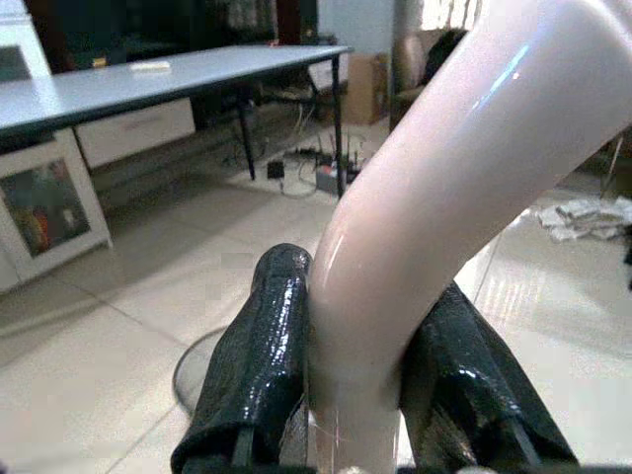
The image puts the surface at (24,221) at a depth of 1228 mm.
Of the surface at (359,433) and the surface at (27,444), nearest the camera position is the surface at (359,433).
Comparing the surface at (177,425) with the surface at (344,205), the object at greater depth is the surface at (177,425).
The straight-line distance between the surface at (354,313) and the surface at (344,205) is 18 mm.
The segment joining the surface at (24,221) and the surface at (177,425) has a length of 832 mm.
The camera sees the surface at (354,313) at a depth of 65 mm.
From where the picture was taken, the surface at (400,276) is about 61 mm away.
